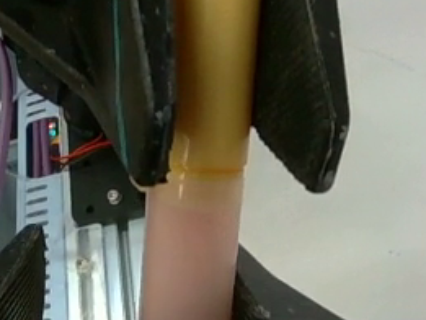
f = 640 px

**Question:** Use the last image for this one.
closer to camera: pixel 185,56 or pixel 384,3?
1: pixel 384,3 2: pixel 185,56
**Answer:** 2

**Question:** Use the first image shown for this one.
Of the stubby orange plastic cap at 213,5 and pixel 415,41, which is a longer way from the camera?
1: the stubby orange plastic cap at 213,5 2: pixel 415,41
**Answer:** 2

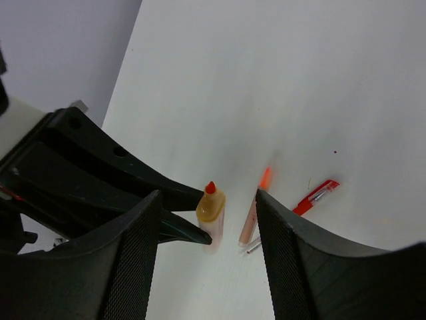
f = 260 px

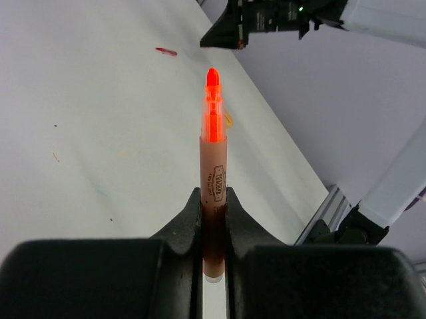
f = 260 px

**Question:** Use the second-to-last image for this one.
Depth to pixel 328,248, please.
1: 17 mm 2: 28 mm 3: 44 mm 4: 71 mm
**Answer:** 4

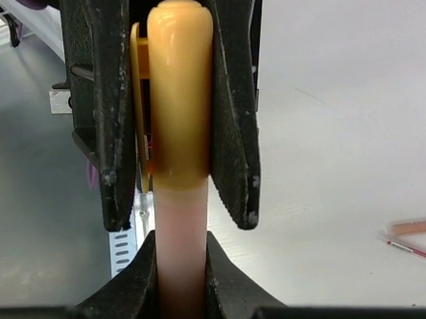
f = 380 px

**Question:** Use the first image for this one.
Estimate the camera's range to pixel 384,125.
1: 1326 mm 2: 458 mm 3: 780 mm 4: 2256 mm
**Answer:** 2

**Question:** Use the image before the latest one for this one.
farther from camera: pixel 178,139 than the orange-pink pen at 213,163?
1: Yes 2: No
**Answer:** 1

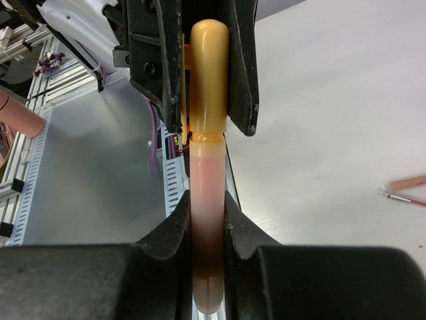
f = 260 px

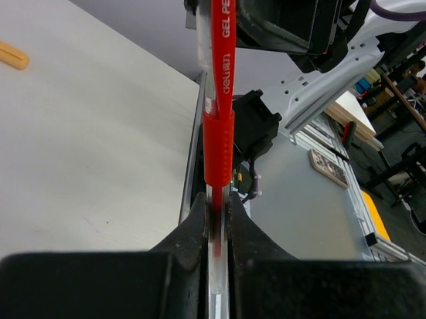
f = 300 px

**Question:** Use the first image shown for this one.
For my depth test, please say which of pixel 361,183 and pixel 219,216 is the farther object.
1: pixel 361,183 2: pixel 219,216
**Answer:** 1

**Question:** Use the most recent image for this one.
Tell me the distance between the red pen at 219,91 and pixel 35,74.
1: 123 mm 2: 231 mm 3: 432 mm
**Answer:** 3

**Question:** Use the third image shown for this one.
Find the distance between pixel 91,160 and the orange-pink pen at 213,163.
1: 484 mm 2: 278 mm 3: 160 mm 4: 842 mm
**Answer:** 2

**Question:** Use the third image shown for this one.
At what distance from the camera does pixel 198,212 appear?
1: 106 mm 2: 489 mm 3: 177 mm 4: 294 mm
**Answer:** 1

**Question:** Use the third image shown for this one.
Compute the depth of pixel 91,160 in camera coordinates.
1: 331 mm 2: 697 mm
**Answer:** 1

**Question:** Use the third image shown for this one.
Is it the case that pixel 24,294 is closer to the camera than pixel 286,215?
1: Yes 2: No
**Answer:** 1

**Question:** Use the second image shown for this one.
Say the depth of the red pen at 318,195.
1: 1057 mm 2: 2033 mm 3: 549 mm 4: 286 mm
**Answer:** 4

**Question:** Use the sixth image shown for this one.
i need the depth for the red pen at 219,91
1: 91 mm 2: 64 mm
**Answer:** 1

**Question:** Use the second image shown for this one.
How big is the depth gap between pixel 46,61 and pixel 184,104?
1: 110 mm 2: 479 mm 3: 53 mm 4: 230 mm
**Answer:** 1

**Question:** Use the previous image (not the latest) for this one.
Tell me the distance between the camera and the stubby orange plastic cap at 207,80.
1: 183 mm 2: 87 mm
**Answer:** 2

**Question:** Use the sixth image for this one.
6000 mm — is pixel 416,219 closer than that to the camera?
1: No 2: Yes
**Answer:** 2

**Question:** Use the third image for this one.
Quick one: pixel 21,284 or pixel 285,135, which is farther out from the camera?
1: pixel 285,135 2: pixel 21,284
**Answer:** 1

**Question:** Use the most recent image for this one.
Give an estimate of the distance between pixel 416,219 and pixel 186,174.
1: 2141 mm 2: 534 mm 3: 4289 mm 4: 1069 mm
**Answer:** 3

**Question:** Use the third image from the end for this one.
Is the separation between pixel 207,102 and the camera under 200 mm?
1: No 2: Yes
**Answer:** 2

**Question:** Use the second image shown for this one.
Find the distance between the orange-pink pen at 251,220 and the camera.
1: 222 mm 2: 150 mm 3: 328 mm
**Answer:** 3

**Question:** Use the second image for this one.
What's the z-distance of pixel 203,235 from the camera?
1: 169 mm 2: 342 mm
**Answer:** 1

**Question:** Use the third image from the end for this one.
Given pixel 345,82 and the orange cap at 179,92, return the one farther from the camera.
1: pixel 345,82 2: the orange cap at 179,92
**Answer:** 1

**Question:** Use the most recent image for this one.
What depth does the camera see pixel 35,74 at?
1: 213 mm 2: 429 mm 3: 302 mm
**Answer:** 2

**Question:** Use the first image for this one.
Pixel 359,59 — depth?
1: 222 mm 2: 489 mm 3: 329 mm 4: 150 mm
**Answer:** 2

